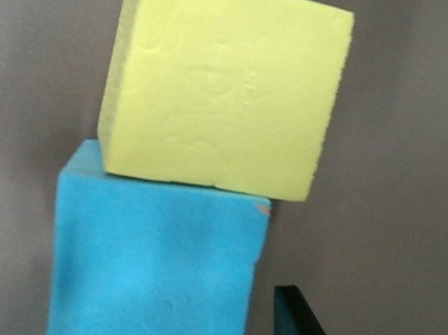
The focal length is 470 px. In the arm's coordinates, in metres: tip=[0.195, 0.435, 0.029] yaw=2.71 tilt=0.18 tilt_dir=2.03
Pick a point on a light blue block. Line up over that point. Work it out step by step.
Light blue block: at (156, 257)
Spot straight below the gripper: (136, 294)
Offset right in the image ~ 0.004 m
Offset up in the image ~ 0.027 m
Image right, in the arm's axes = (cos(yaw), sin(yaw)) = (cos(2.71), sin(2.71)) = (-0.908, 0.418)
Image up, in the arm's axes = (-sin(yaw), cos(yaw)) = (-0.418, -0.908)
Move = offset right * image right + offset up * image up = 0.004 * (-0.908, 0.418) + 0.027 * (-0.418, -0.908) = (-0.015, -0.023) m
Target = tip + move = (0.195, 0.435) + (-0.015, -0.023) = (0.180, 0.412) m
Distance to move = sqrt((-0.015)**2 + (-0.023)**2) = 0.027 m
Lined up before moving (within 0.02 m)? 0.027 >= 0.02, so no
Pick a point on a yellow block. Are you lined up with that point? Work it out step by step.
Yellow block: at (226, 69)
Spot straight below the gripper: (136, 294)
Offset right in the image ~ 0.025 m
Offset up in the image ~ 0.080 m
Image right, in the arm's axes = (cos(yaw), sin(yaw)) = (cos(2.71), sin(2.71)) = (-0.908, 0.418)
Image up, in the arm's axes = (-sin(yaw), cos(yaw)) = (-0.418, -0.908)
Move = offset right * image right + offset up * image up = 0.025 * (-0.908, 0.418) + 0.080 * (-0.418, -0.908) = (-0.056, -0.062) m
Target = tip + move = (0.195, 0.435) + (-0.056, -0.062) = (0.139, 0.373) m
Distance to move = sqrt((-0.056)**2 + (-0.062)**2) = 0.084 m
Lined up (within 0.02 m)? 0.084 >= 0.02, so no
